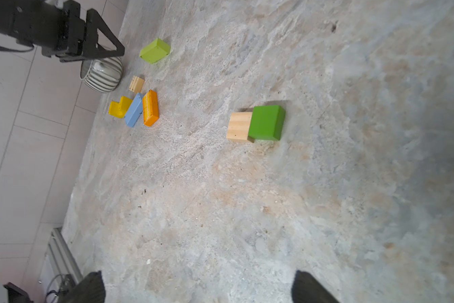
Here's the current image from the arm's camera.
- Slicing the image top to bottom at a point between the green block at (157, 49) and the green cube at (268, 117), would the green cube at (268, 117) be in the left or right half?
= right
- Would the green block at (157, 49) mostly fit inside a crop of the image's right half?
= no
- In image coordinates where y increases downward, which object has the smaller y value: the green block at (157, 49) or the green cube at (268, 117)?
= the green block
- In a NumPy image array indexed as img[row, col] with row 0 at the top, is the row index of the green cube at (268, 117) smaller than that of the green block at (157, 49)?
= no
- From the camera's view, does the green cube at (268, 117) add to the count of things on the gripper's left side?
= no
